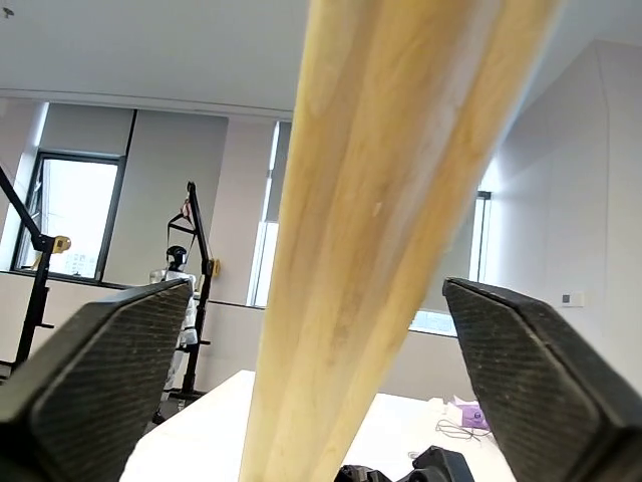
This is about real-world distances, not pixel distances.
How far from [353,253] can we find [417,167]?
0.087 feet

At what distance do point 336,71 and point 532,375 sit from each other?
0.079m

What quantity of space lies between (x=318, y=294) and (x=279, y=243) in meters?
0.019

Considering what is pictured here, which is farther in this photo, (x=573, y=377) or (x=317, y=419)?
(x=317, y=419)

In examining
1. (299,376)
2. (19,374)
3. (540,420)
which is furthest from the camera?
(299,376)

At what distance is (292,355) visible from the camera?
0.321ft

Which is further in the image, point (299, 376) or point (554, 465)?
point (299, 376)

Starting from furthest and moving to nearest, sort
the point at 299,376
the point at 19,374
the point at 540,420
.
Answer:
the point at 299,376 → the point at 540,420 → the point at 19,374

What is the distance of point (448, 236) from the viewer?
0.290ft

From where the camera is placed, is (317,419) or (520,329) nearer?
(520,329)

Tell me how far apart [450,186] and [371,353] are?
0.180 ft

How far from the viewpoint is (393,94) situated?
0.066 metres

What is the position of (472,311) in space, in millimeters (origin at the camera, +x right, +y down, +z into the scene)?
(45, 14, 90)

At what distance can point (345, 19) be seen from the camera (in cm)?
6.2

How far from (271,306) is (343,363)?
2.9 cm

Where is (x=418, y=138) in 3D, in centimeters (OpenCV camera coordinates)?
(2.3, -2.9, 7.0)

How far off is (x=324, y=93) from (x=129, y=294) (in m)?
0.064

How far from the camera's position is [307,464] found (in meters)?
0.116

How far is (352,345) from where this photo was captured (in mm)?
94

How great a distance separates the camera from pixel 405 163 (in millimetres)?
72

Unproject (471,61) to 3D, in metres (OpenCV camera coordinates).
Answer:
(0.033, -0.044, 0.066)

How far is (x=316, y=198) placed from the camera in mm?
78

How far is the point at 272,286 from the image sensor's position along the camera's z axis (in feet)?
0.309
